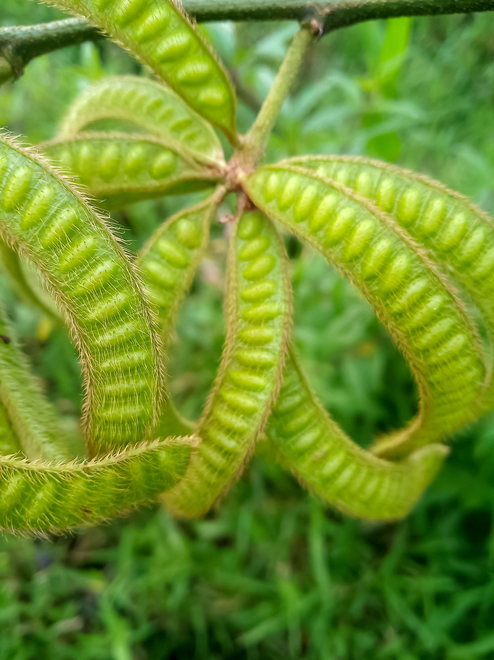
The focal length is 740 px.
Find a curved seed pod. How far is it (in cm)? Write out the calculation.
Location: (239, 365)
Endpoints: (205, 510), (274, 228)
Apparent span = √((274 − 205)² + (510 − 228)²) = 290 px
Physical span ≈ 4.8 cm
Distance from the camera = focal length × physical span ÷ apparent span = 740 × 4.8 ÷ 290 = 12.2 cm
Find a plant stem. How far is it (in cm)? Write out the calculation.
Location: (275, 98)
Endpoints: (248, 161), (306, 28)
Apparent span = √((306 − 248)² + (161 − 28)²) = 145 px
Physical span ≈ 2.6 cm
Distance from the camera = focal length × physical span ÷ apparent span = 740 × 2.6 ÷ 145 = 13.3 cm
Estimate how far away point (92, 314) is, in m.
0.108
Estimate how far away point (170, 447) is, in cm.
11.1
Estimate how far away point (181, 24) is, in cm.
11.5
